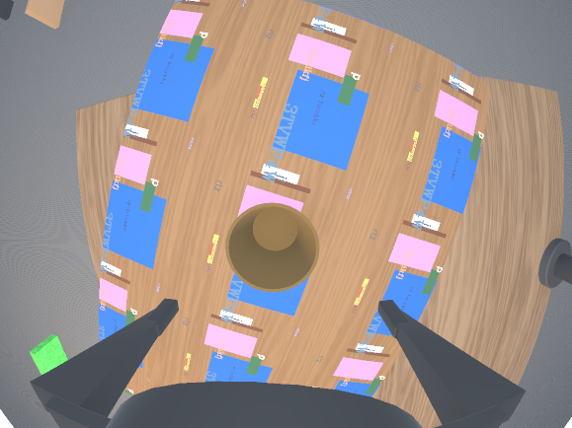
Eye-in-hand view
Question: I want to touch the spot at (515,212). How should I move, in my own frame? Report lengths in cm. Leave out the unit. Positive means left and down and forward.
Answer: (-34.5, -1.7, 17.8)

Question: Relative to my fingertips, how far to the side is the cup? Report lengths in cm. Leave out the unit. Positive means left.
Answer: 1.1

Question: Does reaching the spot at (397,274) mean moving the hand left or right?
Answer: right

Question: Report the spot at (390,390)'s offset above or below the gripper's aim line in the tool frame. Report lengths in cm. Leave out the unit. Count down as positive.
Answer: 26.9

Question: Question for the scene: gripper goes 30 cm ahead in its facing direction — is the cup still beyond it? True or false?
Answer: False

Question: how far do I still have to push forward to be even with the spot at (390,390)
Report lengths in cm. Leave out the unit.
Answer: 17.8

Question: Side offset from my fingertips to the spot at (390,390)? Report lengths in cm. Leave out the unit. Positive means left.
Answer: -17.1

